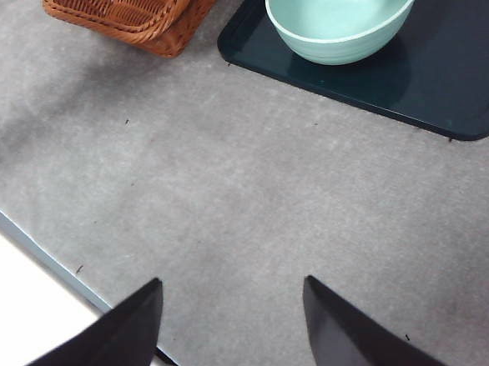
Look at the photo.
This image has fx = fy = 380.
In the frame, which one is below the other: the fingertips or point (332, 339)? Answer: Point (332, 339)
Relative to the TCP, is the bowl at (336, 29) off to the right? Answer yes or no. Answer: Yes
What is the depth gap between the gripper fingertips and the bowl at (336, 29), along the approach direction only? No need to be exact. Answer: ~0.28 m
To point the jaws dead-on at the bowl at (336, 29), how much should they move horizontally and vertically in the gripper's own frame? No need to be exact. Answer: 0.10 m to the right / 0.09 m up
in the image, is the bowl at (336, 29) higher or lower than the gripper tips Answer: Higher
